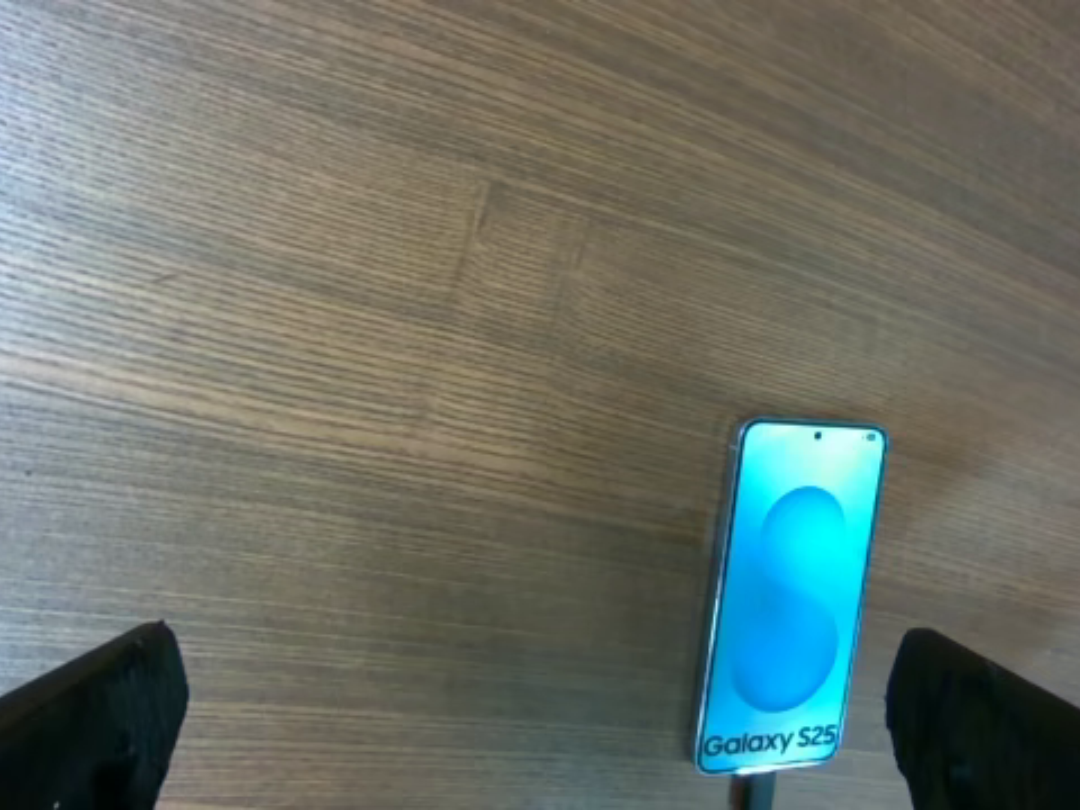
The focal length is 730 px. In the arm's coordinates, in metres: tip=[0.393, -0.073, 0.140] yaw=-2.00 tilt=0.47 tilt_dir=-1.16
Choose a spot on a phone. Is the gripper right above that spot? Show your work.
Phone: at (808, 464)
Going straight down, the gripper lands at: (392, 458)
Gap right in the image ≈ 0.159 m
Gap up in the image ≈ -0.009 m
Image right, in the arm's axes = (cos(yaw), sin(yaw)) = (cos(-2.00), sin(-2.00)) = (-0.416, -0.909)
Image up, in the arm's axes = (-sin(yaw), cos(yaw)) = (0.909, -0.416)
Move = gap right × image right + gap up × image up = 0.159 × (-0.416, -0.909) + (-0.009) × (0.909, -0.416) = (-0.074, -0.141) m
New position = tip + move = (0.393, -0.073) + (-0.074, -0.141) = (0.319, -0.214) m
Distance to move = √((-0.074)² + (-0.141)²) = 0.159 m
Lined up (within 0.02 m)? 0.159 ≥ 0.02, so no
